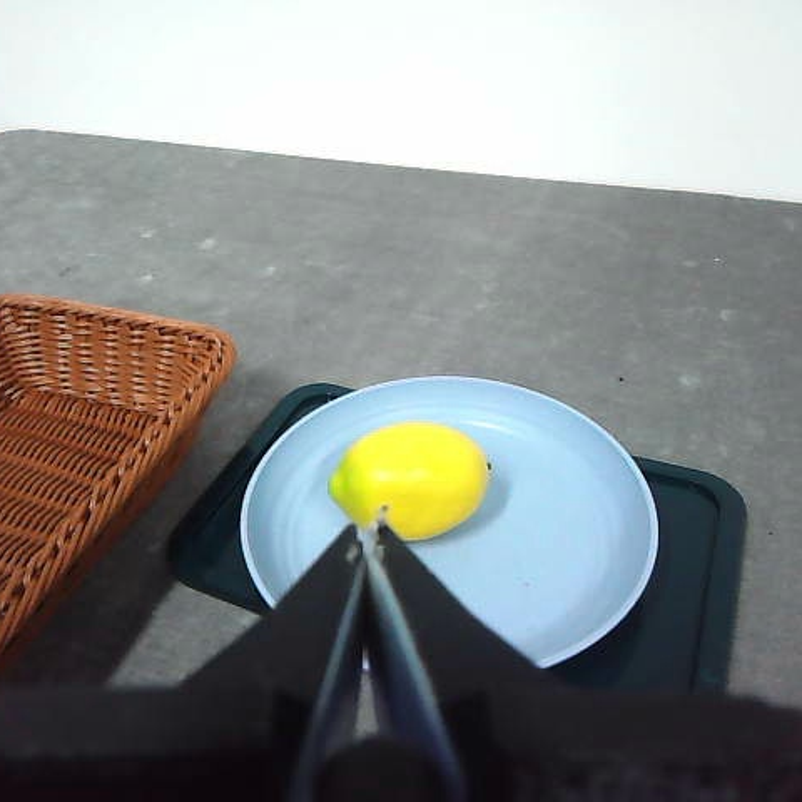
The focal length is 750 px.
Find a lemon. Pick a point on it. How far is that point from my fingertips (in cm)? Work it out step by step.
Where the fingertips would meet: pixel (371, 579), depth ≈ 12.3 cm
Lemon: pixel (413, 480), depth ≈ 34.4 cm
Ahead = object depth - fingertip depth = 34.4 - 12.3 = 22.1 cm
Right of the fingertips ≈ 2.1 cm
Down from the fingertips ≈ 0.8 cm
Straight-line distance = √(ahead² + right² + down²) = √(22.1² + 2.1² + 0.8²) = 22.2 cm
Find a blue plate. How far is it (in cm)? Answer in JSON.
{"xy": [572, 533], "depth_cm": 36.8}
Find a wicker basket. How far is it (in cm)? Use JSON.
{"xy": [2, 420], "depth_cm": 47.7}
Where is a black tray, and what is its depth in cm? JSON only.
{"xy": [695, 583], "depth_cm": 34.9}
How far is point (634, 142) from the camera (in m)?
0.662
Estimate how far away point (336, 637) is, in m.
0.091
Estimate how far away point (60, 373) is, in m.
0.484
